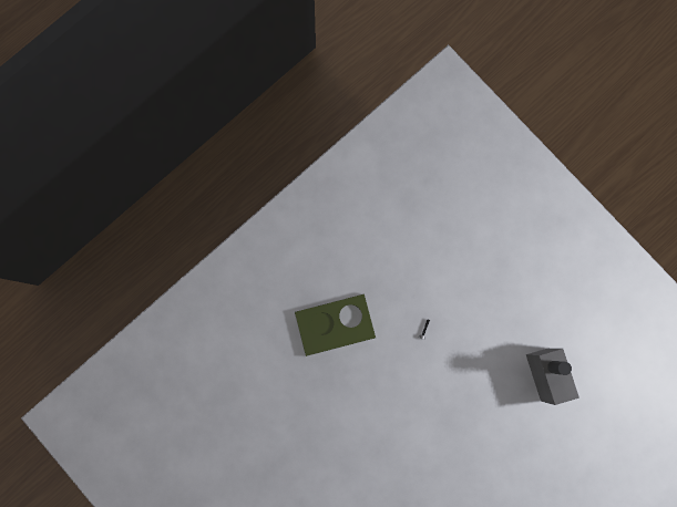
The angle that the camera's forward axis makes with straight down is 7 degrees.
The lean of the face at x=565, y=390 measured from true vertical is 90 degrees.
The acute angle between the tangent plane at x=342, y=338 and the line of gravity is 90 degrees.
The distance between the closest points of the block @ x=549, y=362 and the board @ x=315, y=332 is 210mm.
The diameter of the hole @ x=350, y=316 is 32mm.
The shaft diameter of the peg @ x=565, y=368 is 17mm.
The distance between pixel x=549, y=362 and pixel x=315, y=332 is 313mm.
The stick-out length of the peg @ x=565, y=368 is 47mm.
